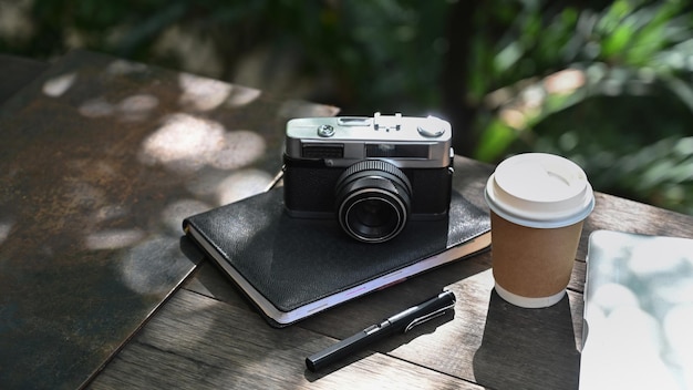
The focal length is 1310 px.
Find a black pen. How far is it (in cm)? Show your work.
Location: (383, 329)
Opposite edges: (306, 366), (454, 297)
Apparent span = √((454 − 306)² + (366 − 297)²) = 163 px
Actual span ≈ 13.3 cm
Depth = focal length × actual span ÷ apparent span = 1310 × 13.3 ÷ 163 = 106.9 cm
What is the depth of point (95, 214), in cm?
119.1
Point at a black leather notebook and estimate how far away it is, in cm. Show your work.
Location: (324, 254)
Opposite edges: (209, 256), (488, 245)
Apparent span = √((488 − 209)² + (256 − 245)²) = 279 px
Actual span ≈ 23.8 cm
Depth = focal length × actual span ÷ apparent span = 1310 × 23.8 ÷ 279 = 111.7 cm
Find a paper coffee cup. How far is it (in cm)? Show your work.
Location: (536, 226)
Opposite edges: (527, 307), (544, 153)
Apparent span = √((544 − 527)² + (307 − 153)²) = 155 px
Actual span ≈ 12.3 cm
Depth = focal length × actual span ÷ apparent span = 1310 × 12.3 ÷ 155 = 104.0 cm
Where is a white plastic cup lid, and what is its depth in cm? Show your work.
Location: (539, 191)
Opposite edges: (486, 185), (593, 196)
Apparent span = √((593 − 486)² + (196 − 185)²) = 108 px
Actual span ≈ 8.5 cm
Depth = focal length × actual span ÷ apparent span = 1310 × 8.5 ÷ 108 = 103.1 cm
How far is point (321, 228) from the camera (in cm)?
114.8
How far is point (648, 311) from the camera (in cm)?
103.3
